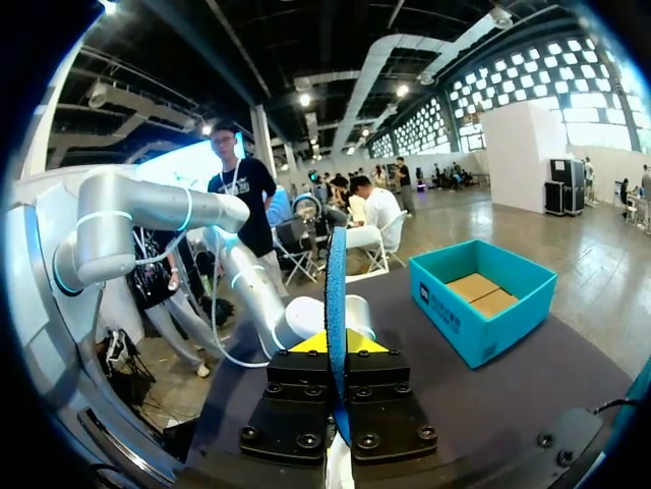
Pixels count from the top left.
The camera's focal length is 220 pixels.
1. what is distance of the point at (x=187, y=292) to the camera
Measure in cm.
165 centimeters
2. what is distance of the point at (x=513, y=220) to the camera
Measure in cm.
334 centimeters
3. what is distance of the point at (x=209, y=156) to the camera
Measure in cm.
142 centimeters
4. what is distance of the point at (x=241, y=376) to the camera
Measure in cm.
46 centimeters
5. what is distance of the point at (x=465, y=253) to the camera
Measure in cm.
66 centimeters
